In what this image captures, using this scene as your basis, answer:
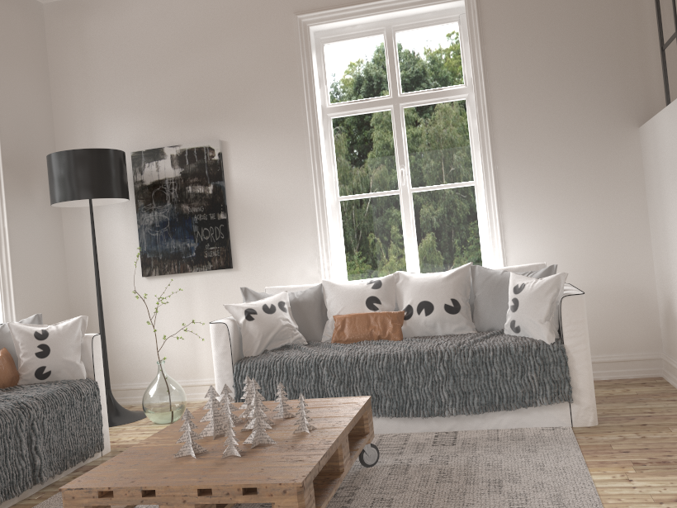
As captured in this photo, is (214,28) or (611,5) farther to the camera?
(214,28)

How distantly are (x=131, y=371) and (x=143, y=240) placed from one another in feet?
3.13

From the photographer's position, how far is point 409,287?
420 centimetres

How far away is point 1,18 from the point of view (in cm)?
490

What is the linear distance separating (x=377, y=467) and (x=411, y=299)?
1.18 metres

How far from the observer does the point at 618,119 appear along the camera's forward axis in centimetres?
457

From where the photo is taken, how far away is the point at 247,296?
4.26m

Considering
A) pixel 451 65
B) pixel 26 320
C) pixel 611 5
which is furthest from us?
pixel 451 65

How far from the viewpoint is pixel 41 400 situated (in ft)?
11.1

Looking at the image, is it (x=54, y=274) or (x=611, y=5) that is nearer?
(x=611, y=5)

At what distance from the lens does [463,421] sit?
145 inches

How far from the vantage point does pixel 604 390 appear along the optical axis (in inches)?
170

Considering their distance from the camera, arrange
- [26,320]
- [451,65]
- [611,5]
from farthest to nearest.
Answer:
[451,65] > [611,5] > [26,320]

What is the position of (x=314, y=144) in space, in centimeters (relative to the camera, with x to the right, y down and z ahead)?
(-17, -75, 500)

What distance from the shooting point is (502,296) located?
3.99 metres

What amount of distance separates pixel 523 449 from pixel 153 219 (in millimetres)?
3094

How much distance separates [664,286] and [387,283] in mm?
1618

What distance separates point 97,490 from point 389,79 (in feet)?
11.8

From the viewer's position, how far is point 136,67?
5.25 meters

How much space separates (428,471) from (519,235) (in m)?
2.09

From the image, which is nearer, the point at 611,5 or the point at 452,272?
the point at 452,272

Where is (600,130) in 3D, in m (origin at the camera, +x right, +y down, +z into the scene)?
(1.64, -0.77, 4.60)

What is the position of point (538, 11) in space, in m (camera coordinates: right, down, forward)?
(1.27, -1.54, 4.66)
